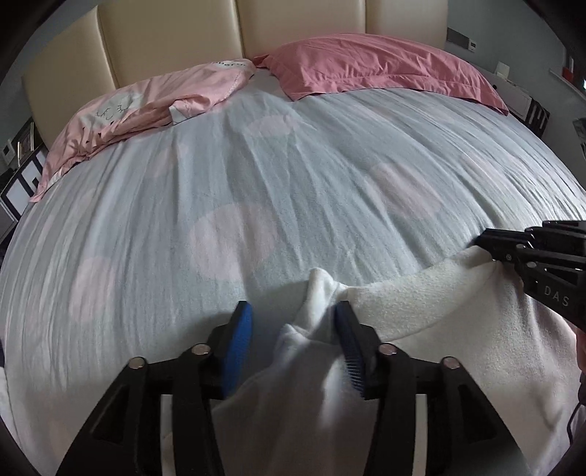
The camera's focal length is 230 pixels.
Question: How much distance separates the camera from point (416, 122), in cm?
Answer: 26.1cm

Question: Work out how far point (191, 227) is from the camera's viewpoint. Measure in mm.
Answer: 169mm

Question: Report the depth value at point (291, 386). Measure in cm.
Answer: 9.5cm

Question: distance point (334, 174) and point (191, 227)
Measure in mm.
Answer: 131mm

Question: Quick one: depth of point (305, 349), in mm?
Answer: 105mm

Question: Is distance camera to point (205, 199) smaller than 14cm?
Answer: No

